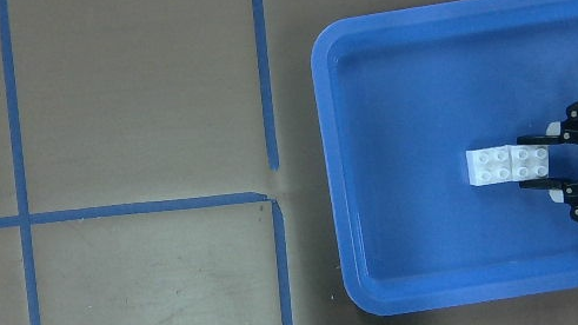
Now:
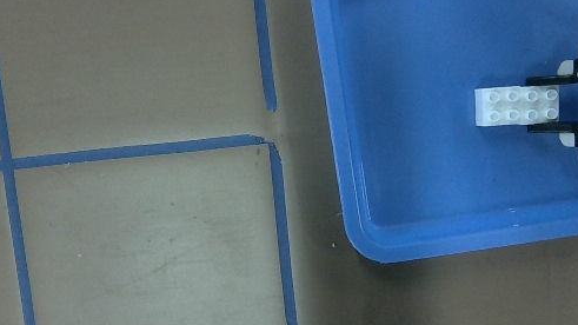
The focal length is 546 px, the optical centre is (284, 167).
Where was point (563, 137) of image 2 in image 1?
[552, 193]
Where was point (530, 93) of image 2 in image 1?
[520, 152]
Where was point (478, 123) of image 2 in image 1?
[471, 182]
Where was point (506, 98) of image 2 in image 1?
[495, 158]
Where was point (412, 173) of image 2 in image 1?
[407, 229]
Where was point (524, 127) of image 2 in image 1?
[516, 184]
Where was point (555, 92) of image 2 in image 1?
[544, 151]
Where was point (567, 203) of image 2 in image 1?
[556, 258]
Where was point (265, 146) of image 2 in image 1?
[268, 203]
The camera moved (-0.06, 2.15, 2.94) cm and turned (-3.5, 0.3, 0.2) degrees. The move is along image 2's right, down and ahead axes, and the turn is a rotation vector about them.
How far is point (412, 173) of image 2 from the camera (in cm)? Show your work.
Match in image 1: (407, 229)
Lens distortion: small
With the camera's turn undone = (407, 229) rotated by (3.5, -0.3, -0.2) degrees = (404, 195)
Shift in y = 195 - 173 = 22 px
Pixels from centre = 195 - 167 = 28 px
Depth = (focal length × move down - pixels from centre × move ahead) / shift = (546 × 2.15 - 28 × 2.94) / 22 = (1173.9 - 82.32) / 22 = 1091.58 / 22 = 49.6 cm
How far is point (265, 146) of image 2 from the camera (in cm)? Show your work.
Match in image 1: (268, 203)
Lens distortion: small
With the camera's turn undone = (268, 203) rotated by (3.5, -0.3, -0.2) degrees = (265, 170)
Shift in y = 170 - 146 = 24 px
Pixels from centre = 170 - 167 = 3 px
Depth = (focal length × move down - pixels from centre × move ahead) / shift = (546 × 2.15 - 3 × 2.94) / 24 = (1173.9 - 8.82) / 24 = 1165.08 / 24 = 48.5 cm
